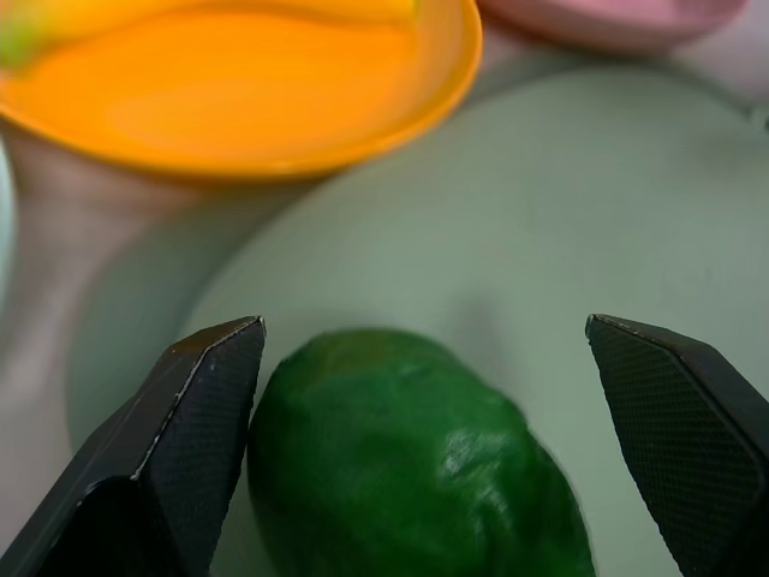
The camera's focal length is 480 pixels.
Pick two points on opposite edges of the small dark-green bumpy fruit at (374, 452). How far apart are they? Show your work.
True size ≈ 5.4 cm
Opposite edges: (248, 452), (547, 452)
Size in the image = 547 - 248 = 299 px
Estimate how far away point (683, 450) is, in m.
0.069
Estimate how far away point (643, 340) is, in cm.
8.0
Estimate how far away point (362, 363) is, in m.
0.085
